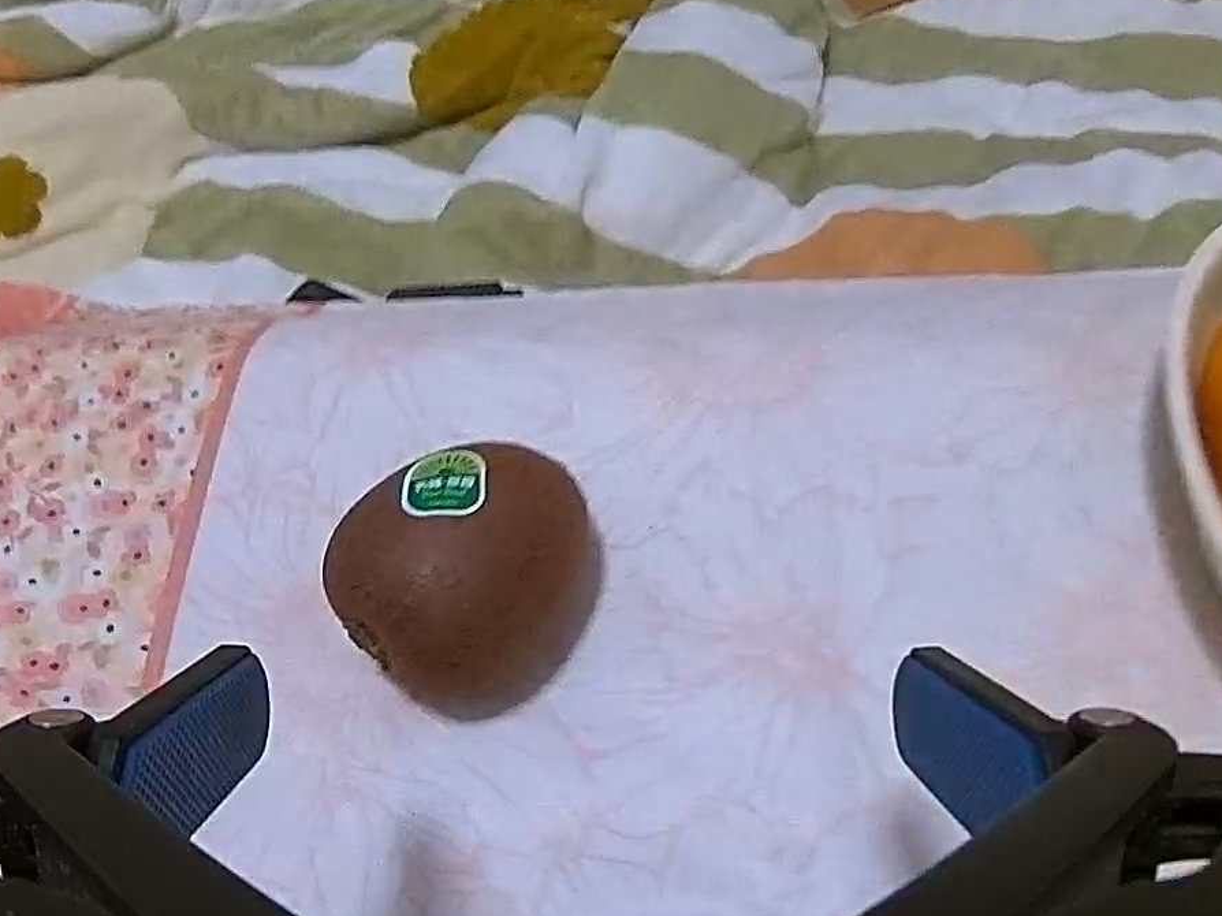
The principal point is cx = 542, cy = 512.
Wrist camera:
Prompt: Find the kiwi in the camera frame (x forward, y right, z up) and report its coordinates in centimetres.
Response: (21.3, -2.3, -3.4)

